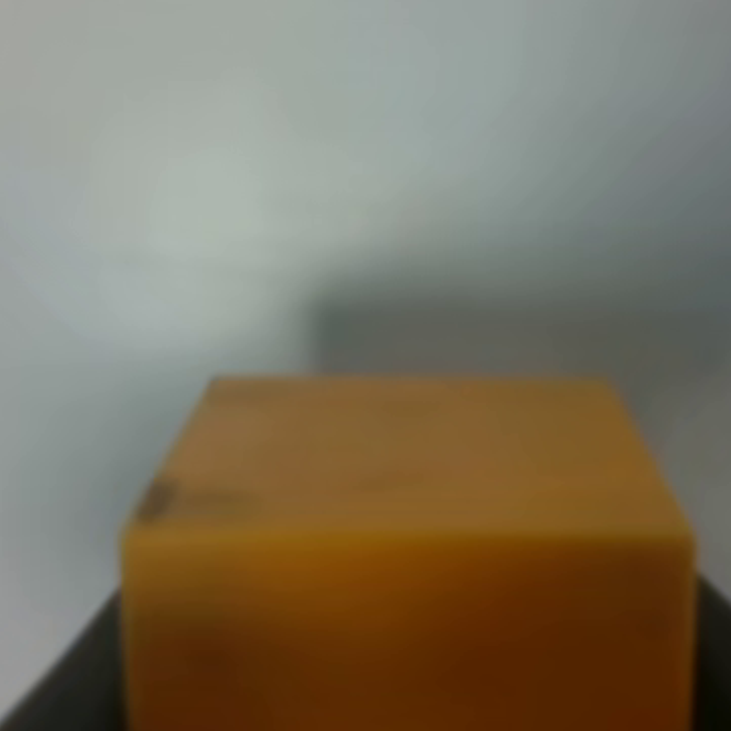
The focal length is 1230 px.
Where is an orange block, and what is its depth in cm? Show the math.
Position in the image: (410, 590)
Opposite edges: (124, 590), (693, 590)
Apparent span = 693 - 124 = 569 px
Real span ~ 4.5 cm
Depth = focal length * real span / apparent span = 1230 * 4.5 / 569 = 9.7 cm
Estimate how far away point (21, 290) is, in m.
0.150
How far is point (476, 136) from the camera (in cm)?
14.3
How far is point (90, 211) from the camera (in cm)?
14.7
